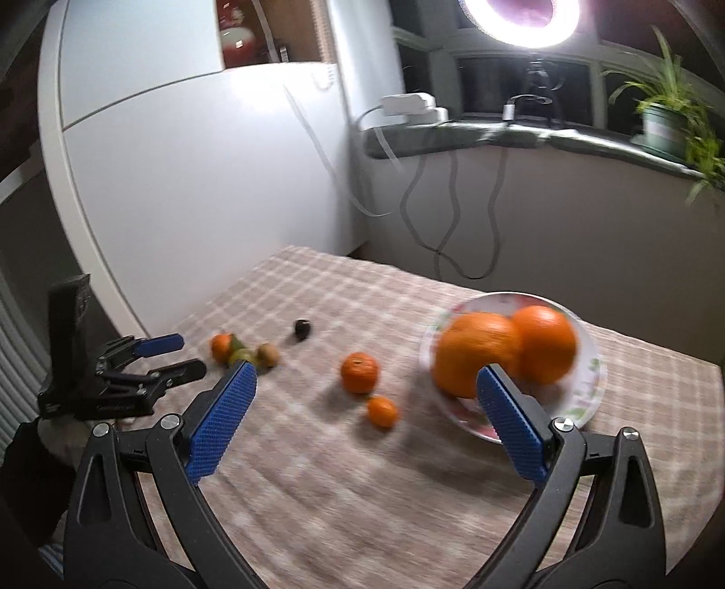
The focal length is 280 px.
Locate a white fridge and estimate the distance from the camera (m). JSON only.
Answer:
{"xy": [204, 181], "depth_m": 0.405}

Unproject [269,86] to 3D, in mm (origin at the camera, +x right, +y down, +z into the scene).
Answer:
(-191, -403, 436)

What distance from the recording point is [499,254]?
585mm

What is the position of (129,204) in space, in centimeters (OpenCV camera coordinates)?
(-36.6, -12.8, 30.8)

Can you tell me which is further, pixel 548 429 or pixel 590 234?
pixel 590 234

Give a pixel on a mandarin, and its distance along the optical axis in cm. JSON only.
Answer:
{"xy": [360, 378], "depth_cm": 23.8}

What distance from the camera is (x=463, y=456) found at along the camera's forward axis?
0.18m

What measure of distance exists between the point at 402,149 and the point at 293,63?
32.3 centimetres

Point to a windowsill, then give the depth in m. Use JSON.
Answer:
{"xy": [498, 132], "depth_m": 0.432}

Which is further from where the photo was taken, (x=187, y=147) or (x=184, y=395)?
(x=187, y=147)

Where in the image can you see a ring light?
(520, 22)

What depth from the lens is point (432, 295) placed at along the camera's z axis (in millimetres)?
358

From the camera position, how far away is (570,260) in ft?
1.54

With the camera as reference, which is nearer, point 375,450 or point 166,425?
point 166,425

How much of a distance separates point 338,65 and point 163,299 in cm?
65.8

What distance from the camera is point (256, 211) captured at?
510 mm

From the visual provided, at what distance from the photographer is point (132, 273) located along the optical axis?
0.34 metres

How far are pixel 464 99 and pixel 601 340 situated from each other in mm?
1271

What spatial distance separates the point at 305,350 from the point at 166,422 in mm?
251

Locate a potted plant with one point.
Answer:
(666,122)

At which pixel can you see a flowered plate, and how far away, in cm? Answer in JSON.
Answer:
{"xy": [589, 394], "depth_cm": 16.4}

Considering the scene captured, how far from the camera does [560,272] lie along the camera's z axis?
499mm

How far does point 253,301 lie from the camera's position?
1.353ft
